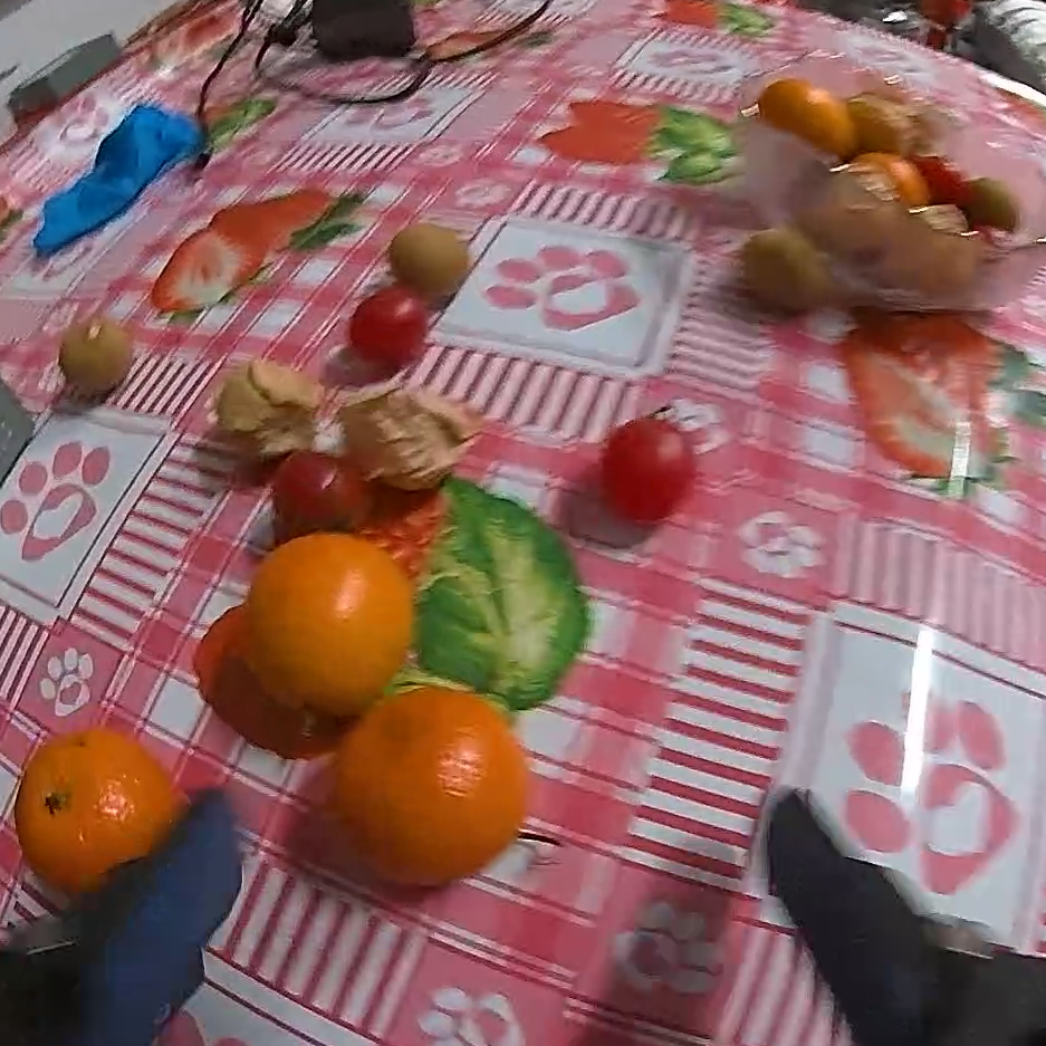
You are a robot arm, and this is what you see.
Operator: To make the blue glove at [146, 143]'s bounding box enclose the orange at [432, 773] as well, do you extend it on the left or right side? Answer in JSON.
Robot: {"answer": "right"}
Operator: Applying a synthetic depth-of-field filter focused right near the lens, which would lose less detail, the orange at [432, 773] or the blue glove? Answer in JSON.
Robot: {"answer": "the orange"}
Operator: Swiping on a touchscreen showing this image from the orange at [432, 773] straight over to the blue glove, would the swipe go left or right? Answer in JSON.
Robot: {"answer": "left"}
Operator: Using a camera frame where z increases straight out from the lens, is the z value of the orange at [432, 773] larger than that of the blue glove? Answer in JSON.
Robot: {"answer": "no"}
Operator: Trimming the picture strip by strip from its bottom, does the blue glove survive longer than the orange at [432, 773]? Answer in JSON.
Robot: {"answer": "yes"}
